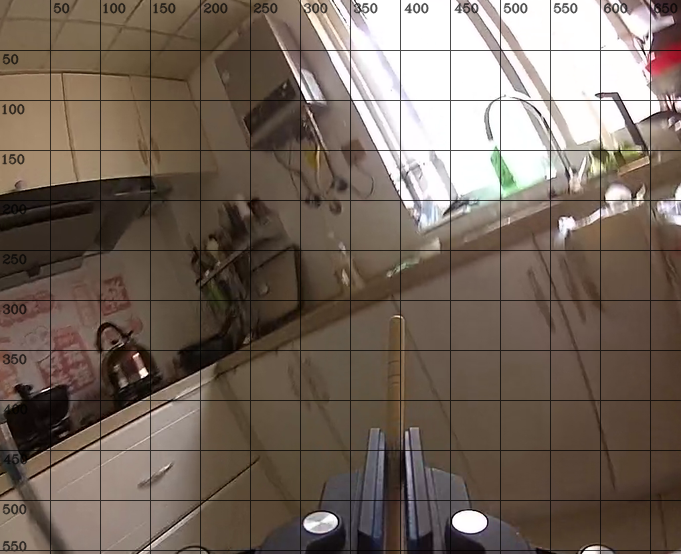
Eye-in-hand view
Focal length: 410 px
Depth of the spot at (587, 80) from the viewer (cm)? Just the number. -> 116.3
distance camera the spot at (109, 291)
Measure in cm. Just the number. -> 174.1
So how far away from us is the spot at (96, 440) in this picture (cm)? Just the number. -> 97.1
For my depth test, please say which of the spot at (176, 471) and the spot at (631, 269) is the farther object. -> spot at (176, 471)
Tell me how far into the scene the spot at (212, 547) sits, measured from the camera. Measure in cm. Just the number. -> 106.8
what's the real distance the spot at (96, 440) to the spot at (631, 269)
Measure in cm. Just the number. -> 136.2
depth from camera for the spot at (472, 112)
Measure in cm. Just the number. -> 143.2
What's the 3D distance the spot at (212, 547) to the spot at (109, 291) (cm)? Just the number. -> 124.0
